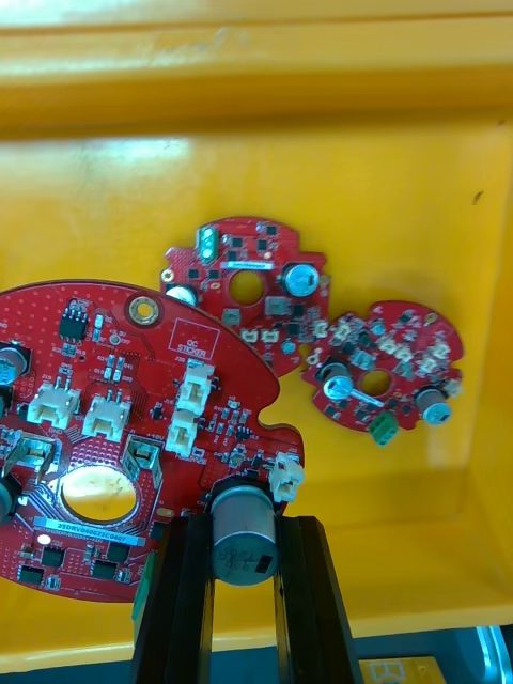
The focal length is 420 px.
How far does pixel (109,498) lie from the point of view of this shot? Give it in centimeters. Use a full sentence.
From the viewpoint of this photo, pixel (109,498) is 28 cm away.
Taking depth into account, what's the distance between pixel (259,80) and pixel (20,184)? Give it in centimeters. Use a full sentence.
The actual distance between pixel (259,80) and pixel (20,184) is close to 13 cm.
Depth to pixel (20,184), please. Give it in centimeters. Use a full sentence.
In this image, the depth of pixel (20,184) is roughly 21 cm.
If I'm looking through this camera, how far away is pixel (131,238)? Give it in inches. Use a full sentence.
Looking through the camera, pixel (131,238) is about 9 in away.
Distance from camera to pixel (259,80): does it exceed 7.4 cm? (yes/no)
yes
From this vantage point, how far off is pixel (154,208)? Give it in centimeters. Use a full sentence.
From where the picture was taken, pixel (154,208) is about 22 cm away.
